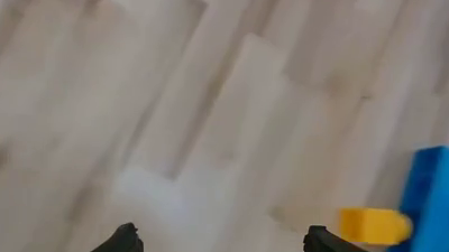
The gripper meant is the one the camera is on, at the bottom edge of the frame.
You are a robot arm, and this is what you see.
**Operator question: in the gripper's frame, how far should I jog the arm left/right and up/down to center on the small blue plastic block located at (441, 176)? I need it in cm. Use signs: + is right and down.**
22.5, 5.9

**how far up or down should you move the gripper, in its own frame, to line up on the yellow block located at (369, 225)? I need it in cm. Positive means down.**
9.0

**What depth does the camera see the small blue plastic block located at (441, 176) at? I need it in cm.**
34.0

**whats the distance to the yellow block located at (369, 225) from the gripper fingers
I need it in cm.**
25.1

